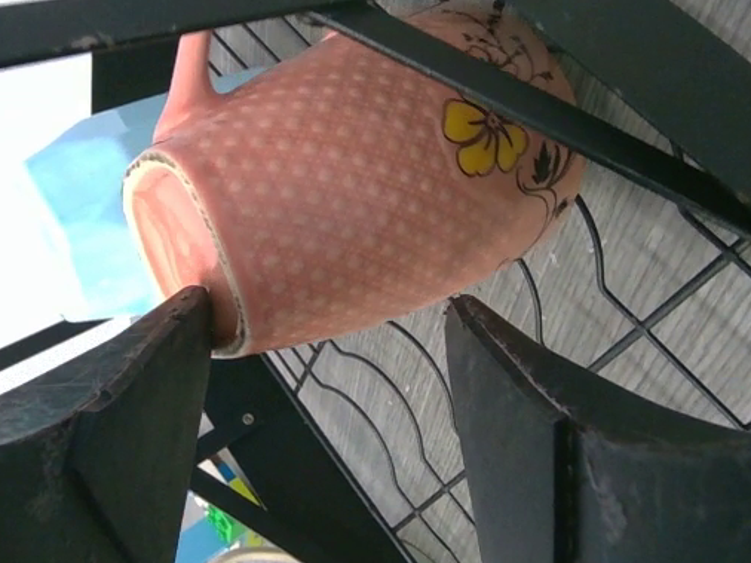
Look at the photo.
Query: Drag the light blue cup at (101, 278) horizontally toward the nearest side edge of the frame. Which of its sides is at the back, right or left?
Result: right
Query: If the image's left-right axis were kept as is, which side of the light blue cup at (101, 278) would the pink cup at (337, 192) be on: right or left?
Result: right
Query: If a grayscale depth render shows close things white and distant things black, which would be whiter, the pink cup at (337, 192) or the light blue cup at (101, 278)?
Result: the pink cup
